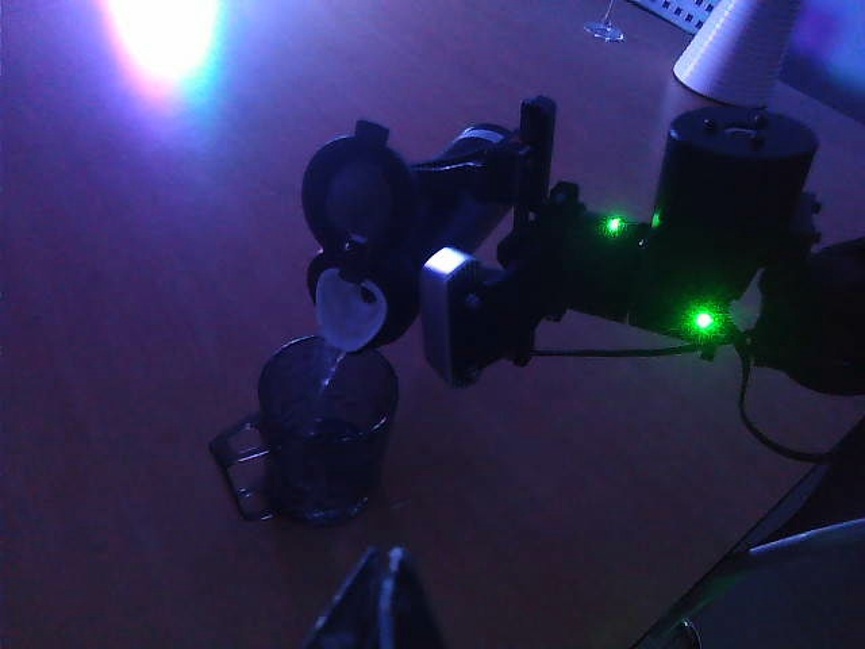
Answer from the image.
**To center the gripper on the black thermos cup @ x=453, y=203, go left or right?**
Right

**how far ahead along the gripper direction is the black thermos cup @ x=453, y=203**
27.1 cm

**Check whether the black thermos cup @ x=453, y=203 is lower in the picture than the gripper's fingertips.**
No

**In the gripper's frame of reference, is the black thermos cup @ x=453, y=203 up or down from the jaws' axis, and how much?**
Down by 2.7 cm

